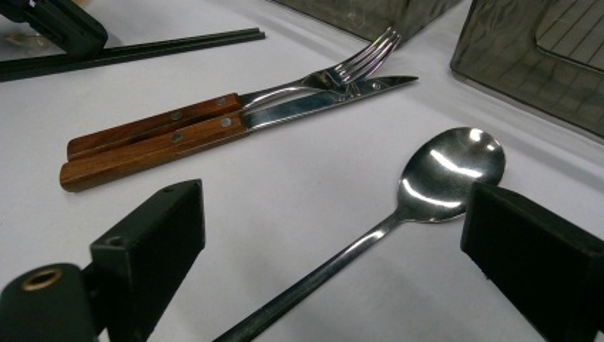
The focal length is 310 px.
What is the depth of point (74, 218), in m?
0.151
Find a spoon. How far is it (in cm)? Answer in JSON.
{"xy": [460, 160], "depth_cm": 13.3}
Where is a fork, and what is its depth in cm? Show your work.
Pixel: (349, 71)
Opposite edges: (71, 160), (395, 47)
Size in pixels = sqrt((395 - 71)^2 + (160 - 47)^2) = 343 px
Actual size: about 19.6 cm
Distance from the camera = focal length * actual size / size in pixels = 310 * 19.6 / 343 = 17.7 cm
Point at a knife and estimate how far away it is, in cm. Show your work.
Pixel: (91, 170)
Opposite edges: (61, 179), (391, 77)
Size in pixels = sqrt((391 - 61)^2 + (179 - 77)^2) = 345 px
Actual size: about 18.8 cm
Distance from the camera = focal length * actual size / size in pixels = 310 * 18.8 / 345 = 16.9 cm
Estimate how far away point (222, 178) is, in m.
0.158
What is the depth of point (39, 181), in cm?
16.8
